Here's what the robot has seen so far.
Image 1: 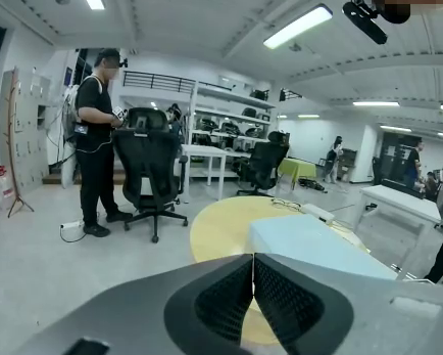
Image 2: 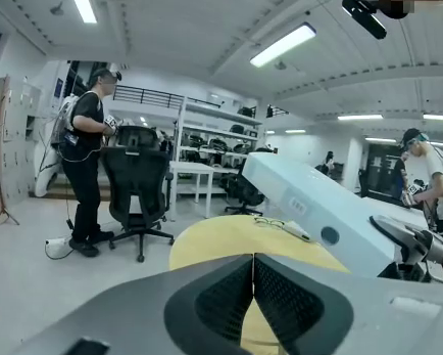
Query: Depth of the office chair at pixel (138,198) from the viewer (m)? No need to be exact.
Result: Its depth is about 1.2 meters.
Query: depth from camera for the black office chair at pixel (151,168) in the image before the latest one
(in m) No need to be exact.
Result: Looks like 1.2 meters.
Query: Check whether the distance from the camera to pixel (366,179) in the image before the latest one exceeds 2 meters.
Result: Yep.
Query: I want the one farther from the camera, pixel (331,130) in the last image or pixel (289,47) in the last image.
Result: Pixel (331,130) in the last image is further away.
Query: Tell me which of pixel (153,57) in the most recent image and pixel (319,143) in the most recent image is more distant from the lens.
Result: My answer is pixel (319,143) in the most recent image.
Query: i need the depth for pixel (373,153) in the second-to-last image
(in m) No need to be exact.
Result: 4.1 meters from the camera.
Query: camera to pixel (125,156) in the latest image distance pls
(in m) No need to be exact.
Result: The camera is 1.0 meters from pixel (125,156) in the latest image.
